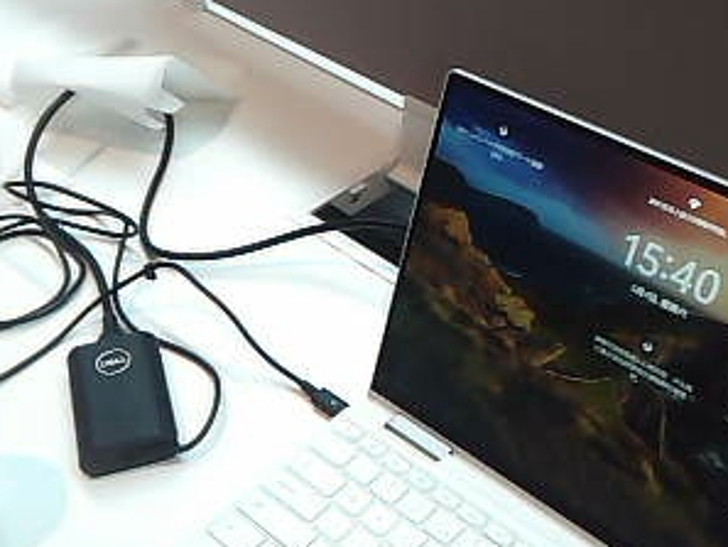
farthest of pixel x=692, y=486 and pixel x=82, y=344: pixel x=82, y=344
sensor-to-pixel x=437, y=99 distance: 830 mm
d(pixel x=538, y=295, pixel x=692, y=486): 117 mm
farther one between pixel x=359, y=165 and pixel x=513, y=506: pixel x=359, y=165
